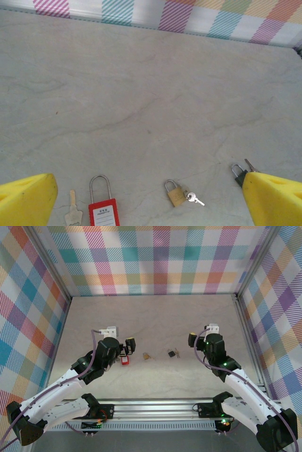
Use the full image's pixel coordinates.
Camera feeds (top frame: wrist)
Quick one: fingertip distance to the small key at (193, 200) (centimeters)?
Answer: 25.9cm
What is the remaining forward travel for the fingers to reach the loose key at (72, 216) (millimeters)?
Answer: 105mm
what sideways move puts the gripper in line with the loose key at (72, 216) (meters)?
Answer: left: 0.110m
